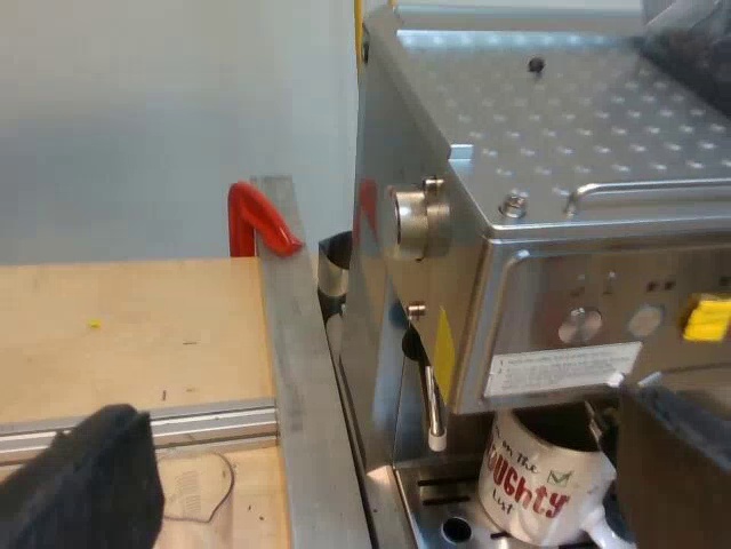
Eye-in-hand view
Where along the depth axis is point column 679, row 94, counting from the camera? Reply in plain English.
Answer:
The distance between the lens and point column 679, row 94 is 37.4 cm.
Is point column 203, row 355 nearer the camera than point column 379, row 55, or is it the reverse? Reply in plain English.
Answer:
Of point column 379, row 55 and point column 203, row 355, the one nearer the lens is point column 379, row 55.
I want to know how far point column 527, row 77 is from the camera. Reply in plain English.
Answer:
Looking through the camera, point column 527, row 77 is about 38.1 cm away.
